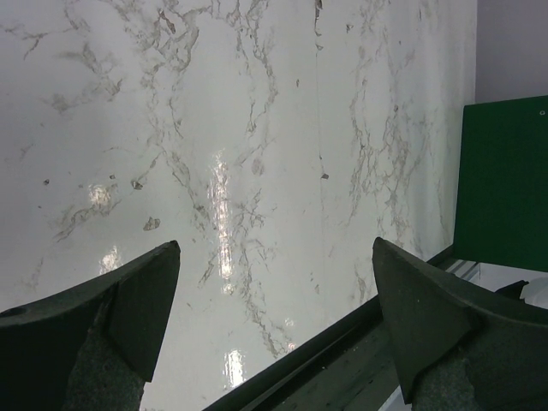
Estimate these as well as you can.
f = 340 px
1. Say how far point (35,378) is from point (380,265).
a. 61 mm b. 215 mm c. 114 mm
c
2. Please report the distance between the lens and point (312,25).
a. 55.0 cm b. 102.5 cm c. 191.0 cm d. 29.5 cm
d
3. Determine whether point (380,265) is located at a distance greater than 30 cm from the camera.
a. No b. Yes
a
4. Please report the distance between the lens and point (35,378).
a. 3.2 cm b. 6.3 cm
b
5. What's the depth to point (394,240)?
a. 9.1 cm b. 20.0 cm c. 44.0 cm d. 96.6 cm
c
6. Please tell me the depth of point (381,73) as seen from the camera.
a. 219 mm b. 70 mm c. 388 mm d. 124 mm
c
